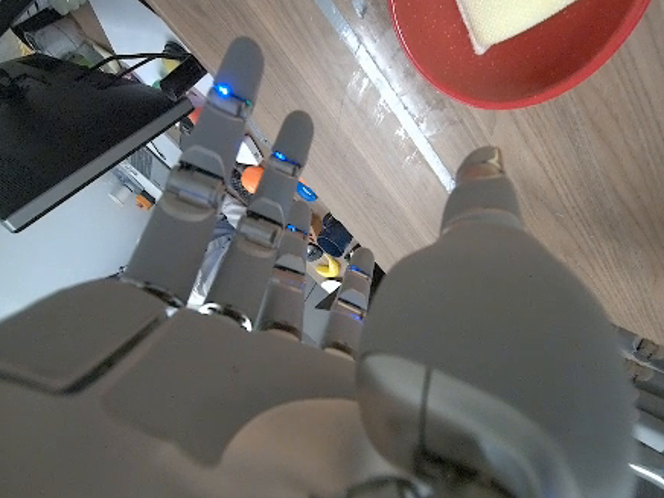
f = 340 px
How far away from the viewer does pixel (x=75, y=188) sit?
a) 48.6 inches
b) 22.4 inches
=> b) 22.4 inches
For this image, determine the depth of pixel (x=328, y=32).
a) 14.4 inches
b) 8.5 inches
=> a) 14.4 inches
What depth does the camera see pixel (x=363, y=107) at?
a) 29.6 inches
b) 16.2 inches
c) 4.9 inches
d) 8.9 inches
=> b) 16.2 inches
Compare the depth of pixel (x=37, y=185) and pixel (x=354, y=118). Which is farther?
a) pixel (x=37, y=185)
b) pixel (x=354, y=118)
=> a) pixel (x=37, y=185)
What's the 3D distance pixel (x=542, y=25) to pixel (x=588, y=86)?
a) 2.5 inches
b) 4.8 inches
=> a) 2.5 inches
